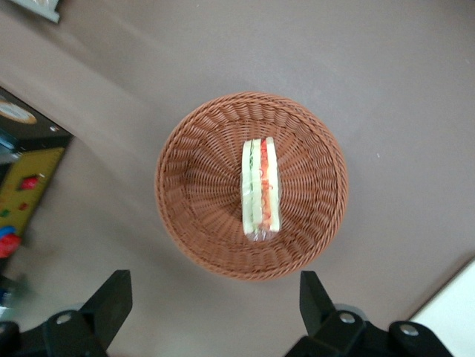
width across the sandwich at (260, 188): 0.05 meters
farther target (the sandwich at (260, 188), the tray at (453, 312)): the tray
